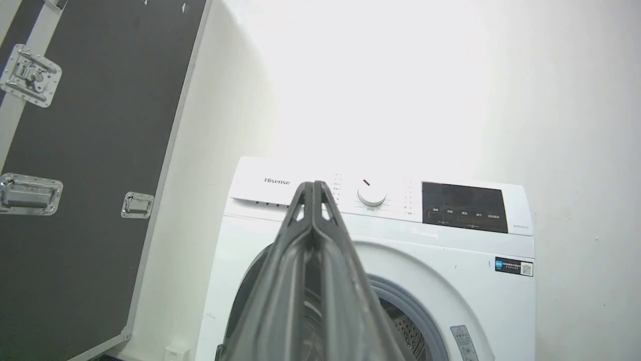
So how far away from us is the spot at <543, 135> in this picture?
82.8 centimetres
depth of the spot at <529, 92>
89.7 centimetres
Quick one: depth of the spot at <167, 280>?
102.2 centimetres
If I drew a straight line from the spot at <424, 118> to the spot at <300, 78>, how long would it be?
50.6 centimetres
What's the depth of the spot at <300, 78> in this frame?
98.3 centimetres
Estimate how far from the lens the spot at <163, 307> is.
100.6 centimetres
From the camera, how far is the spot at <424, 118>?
87.7 centimetres
